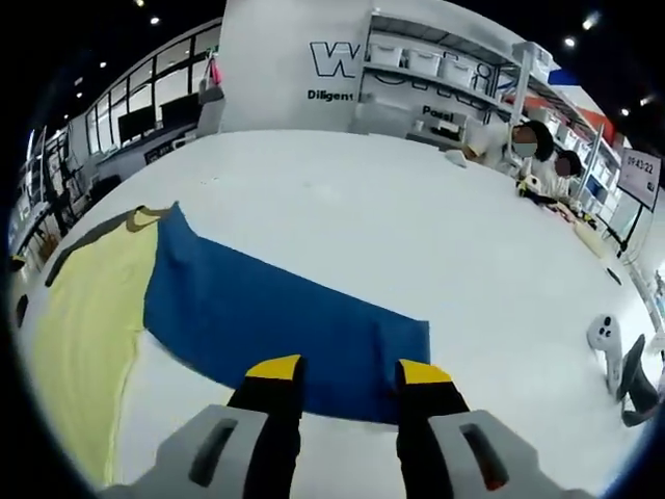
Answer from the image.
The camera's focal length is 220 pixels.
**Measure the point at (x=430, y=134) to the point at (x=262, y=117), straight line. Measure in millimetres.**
~1876 millimetres

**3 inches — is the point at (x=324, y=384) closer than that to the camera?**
no

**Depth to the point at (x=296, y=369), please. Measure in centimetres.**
~8.7 centimetres

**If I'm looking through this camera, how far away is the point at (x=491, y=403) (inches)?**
~4.8 inches

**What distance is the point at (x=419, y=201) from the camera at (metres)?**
~0.367 metres

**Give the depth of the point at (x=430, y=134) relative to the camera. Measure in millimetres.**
~1629 millimetres

